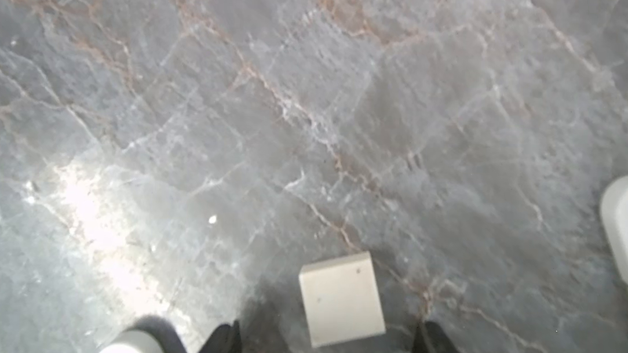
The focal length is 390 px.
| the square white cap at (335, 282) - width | 0.018 meters |
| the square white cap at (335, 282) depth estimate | 0.091 meters |
